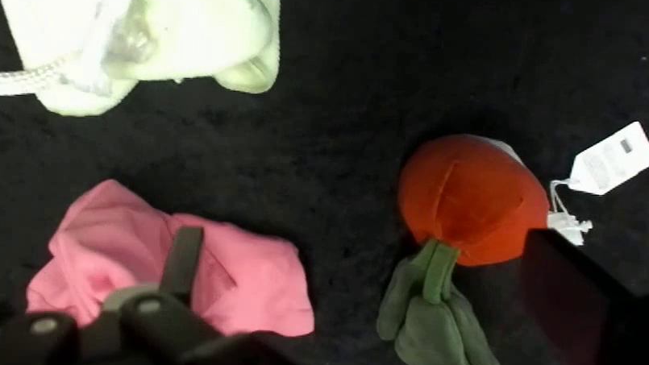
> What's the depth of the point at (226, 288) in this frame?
About 37.5 cm.
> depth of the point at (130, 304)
About 11.2 cm.
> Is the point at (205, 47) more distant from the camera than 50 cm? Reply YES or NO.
NO.
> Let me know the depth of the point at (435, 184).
About 34.0 cm.
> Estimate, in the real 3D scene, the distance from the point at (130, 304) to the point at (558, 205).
About 35.9 cm.
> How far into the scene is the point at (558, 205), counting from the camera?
About 41.6 cm.
